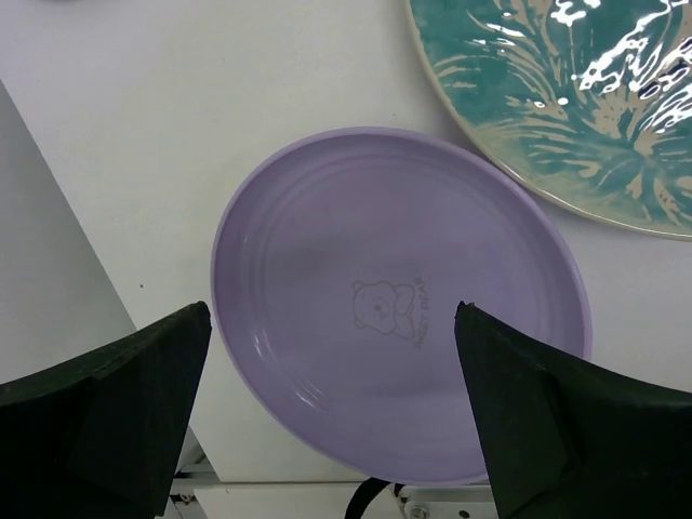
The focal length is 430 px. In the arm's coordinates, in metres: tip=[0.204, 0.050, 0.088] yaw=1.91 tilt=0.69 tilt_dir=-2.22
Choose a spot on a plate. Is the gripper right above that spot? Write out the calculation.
Plate: pixel (357, 238)
Going straight down, the gripper lands at: (403, 249)
Error right in the image ≈ -0.025 m
Error up in the image ≈ 0.004 m
Image right, in the arm's axes = (cos(yaw), sin(yaw)) = (cos(1.91), sin(1.91)) = (-0.333, 0.943)
Image up, in the arm's axes = (-sin(yaw), cos(yaw)) = (-0.943, -0.333)
Move = error right × image right + error up × image up = -0.025 × (-0.333, 0.943) + 0.004 × (-0.943, -0.333) = (0.005, -0.025) m
Goal = tip + move = (0.204, 0.050) + (0.005, -0.025) = (0.209, 0.025) m
Length of the move = √(0.005² + (-0.025)²) = 0.025 m
Lined up (within 0.02 m)? 0.025 ≥ 0.02, so no
